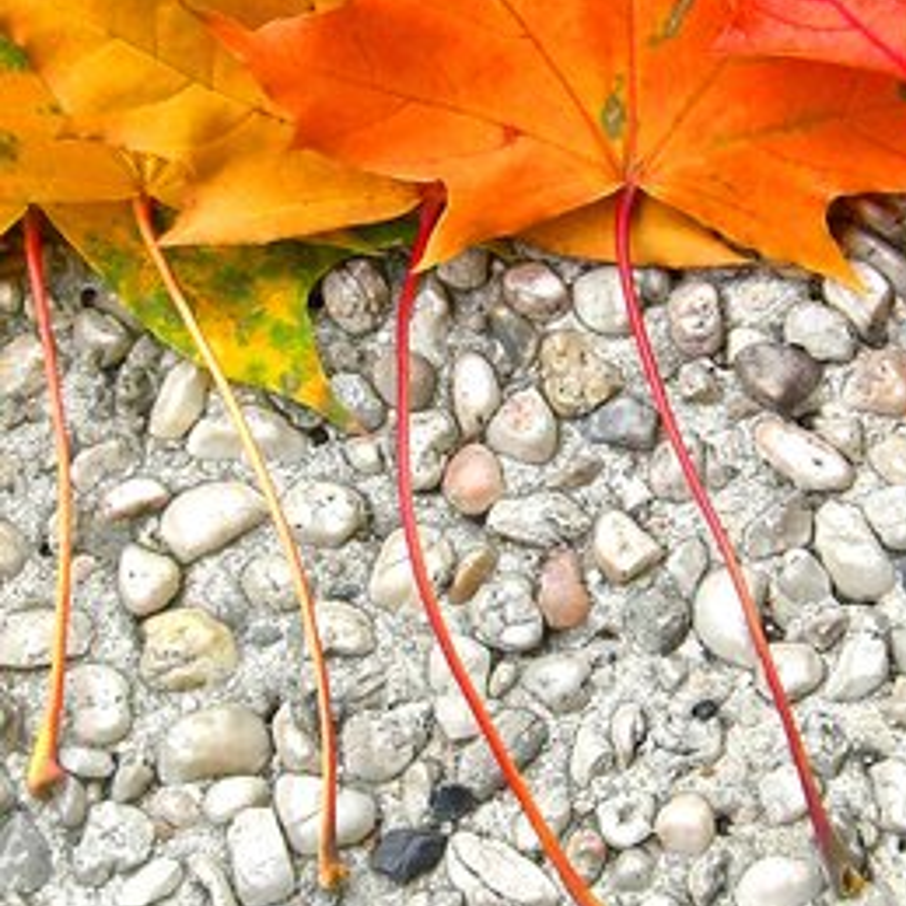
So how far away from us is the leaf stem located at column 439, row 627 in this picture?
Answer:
24.7 inches
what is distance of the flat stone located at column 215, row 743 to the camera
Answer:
24.8 inches
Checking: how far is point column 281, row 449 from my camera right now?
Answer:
25.6 inches
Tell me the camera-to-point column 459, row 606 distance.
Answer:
25.1 inches
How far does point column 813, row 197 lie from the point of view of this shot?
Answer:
25.1 inches
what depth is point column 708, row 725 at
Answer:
24.7 inches
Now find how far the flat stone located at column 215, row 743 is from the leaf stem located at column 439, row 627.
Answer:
1.5 inches
